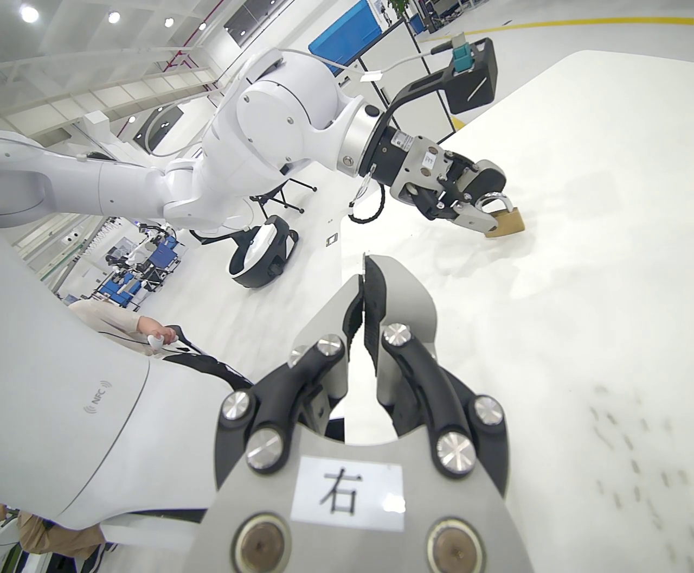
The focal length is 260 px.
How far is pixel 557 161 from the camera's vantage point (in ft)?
1.069

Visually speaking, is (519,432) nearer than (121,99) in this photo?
Yes

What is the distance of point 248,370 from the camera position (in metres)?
1.868

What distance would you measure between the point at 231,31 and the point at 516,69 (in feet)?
17.274

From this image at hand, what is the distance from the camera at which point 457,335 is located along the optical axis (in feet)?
0.893

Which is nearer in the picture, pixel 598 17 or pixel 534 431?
pixel 534 431

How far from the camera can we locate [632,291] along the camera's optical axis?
193mm

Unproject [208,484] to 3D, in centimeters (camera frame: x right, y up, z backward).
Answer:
(-19.1, -28.5, -32.3)

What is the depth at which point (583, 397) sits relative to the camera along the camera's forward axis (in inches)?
6.90

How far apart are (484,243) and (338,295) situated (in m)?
0.273

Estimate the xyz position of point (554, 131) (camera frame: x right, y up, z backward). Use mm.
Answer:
(296, 205, -364)

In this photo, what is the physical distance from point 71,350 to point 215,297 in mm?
3316

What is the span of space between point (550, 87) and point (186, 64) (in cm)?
685.1

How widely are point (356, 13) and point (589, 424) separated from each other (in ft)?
8.541

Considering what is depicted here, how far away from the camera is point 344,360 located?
8.6cm

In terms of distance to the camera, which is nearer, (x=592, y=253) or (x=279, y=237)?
(x=592, y=253)

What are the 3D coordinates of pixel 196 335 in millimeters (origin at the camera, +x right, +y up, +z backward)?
(-1823, -750, -2989)

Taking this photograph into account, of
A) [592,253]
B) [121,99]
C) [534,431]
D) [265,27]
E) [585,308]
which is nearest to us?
[534,431]

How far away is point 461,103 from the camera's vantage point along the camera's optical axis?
0.675 ft

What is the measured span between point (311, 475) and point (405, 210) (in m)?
0.480

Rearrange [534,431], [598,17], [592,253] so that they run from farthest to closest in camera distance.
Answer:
[598,17], [592,253], [534,431]

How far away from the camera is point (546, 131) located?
0.374 m

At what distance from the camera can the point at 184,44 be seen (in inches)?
178.49
